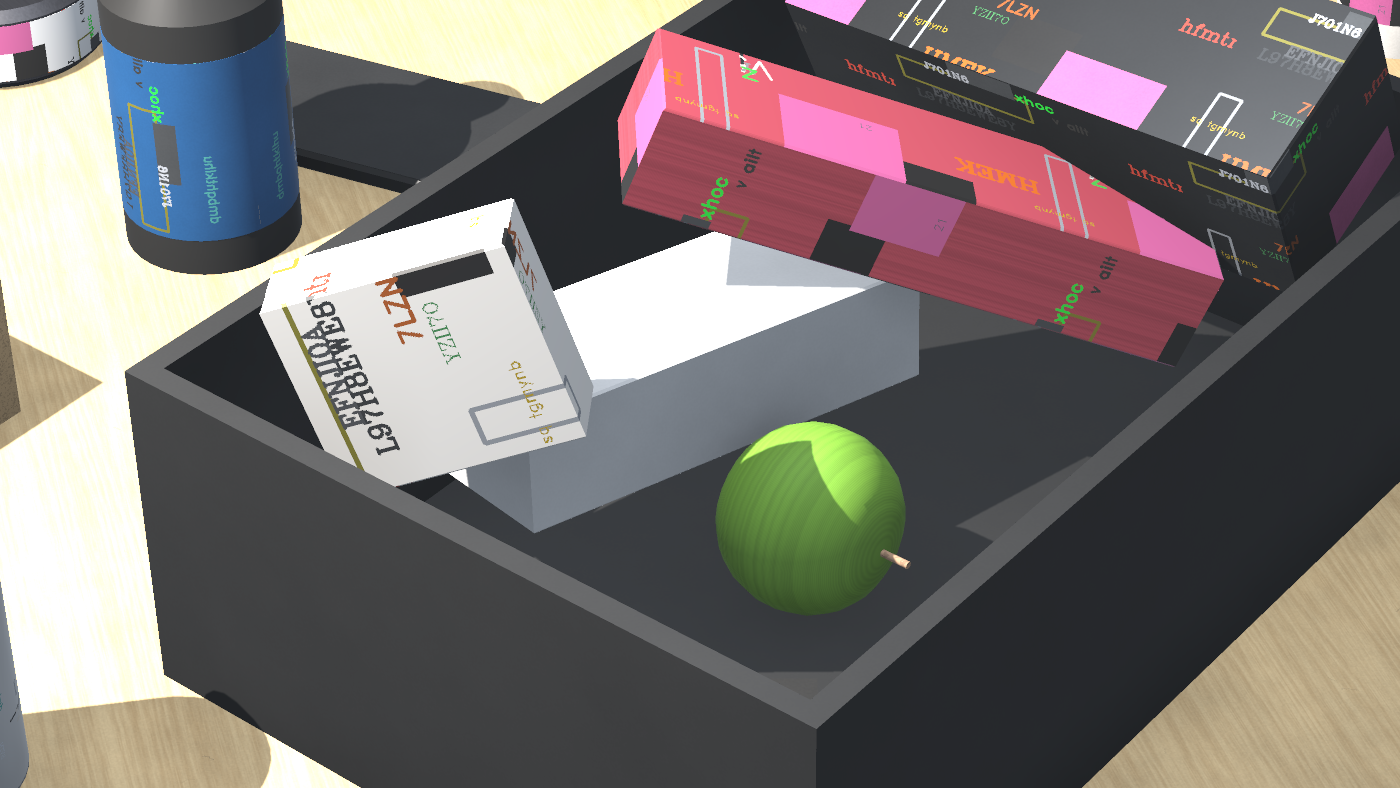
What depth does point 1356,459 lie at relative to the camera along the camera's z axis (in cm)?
117.9

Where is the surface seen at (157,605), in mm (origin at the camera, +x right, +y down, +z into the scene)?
(-170, 66, 1127)

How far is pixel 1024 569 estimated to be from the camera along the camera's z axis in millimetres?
1007

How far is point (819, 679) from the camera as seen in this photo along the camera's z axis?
1.136 meters

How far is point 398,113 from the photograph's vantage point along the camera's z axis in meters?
1.400

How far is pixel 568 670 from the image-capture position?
1001mm

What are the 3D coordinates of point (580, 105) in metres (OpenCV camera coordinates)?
(-0.040, -0.096, 1.197)

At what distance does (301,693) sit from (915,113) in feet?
0.906

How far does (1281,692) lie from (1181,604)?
52mm

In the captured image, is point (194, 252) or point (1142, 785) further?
point (194, 252)

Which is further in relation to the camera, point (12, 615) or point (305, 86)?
point (305, 86)

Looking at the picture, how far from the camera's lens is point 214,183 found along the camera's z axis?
1.303m

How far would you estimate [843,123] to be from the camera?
3.769ft

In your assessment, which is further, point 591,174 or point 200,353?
point 591,174

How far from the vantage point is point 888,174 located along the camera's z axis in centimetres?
113.3

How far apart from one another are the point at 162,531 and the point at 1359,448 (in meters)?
0.390

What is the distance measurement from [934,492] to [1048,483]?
1.54 inches
